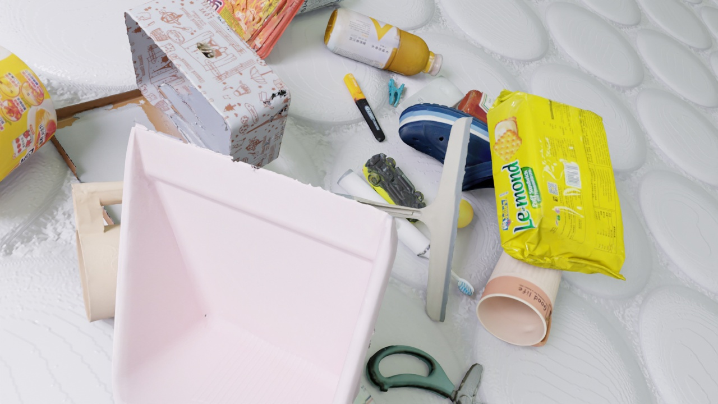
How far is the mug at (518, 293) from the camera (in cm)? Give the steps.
Edge pixels: (531, 265), (505, 342)
Physical size ≈ 10.2 cm
Size in the image = √((531 − 505)² + (342 − 265)²) = 81 px
Focal length ≈ 510 px
Depth = focal length × physical size ÷ size in the image = 510 × 10.2 ÷ 81 = 64.2 cm
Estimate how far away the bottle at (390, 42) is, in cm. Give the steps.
Edge pixels: (326, 26), (441, 66)
Physical size ≈ 19.2 cm
Size in the image = √((441 − 326)² + (66 − 26)²) = 122 px
Depth = focal length × physical size ÷ size in the image = 510 × 19.2 ÷ 122 = 80.3 cm
